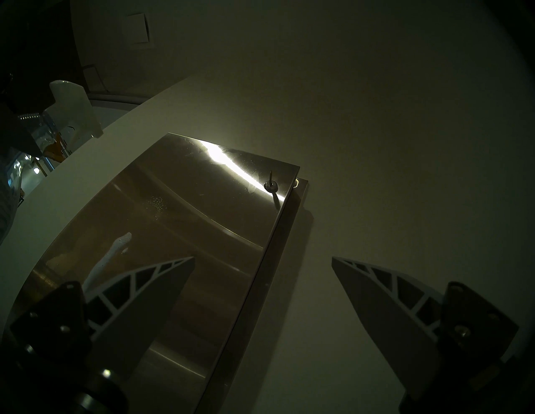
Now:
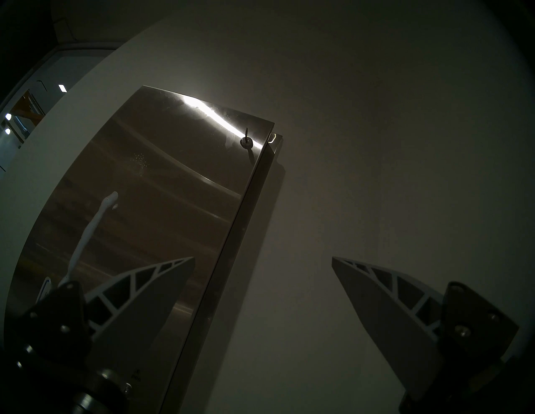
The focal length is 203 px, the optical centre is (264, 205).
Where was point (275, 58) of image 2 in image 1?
[295, 110]
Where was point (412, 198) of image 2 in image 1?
[456, 240]
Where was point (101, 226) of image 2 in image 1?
[106, 272]
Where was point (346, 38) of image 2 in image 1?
[361, 87]
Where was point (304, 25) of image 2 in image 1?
[321, 79]
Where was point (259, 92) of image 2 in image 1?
[282, 140]
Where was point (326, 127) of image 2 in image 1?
[352, 171]
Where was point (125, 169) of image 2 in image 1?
[141, 211]
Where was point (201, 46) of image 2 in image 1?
[225, 101]
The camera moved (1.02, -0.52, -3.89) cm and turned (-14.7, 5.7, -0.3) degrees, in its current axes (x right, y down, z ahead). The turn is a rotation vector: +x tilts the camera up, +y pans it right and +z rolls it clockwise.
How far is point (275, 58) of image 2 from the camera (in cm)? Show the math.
In image 1: (295, 110)
Lens distortion: too large to triangulate
Depth by eye ~ 59.0 cm
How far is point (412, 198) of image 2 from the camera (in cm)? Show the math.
In image 1: (456, 240)
Lens distortion: too large to triangulate
Depth by eye ~ 41.0 cm
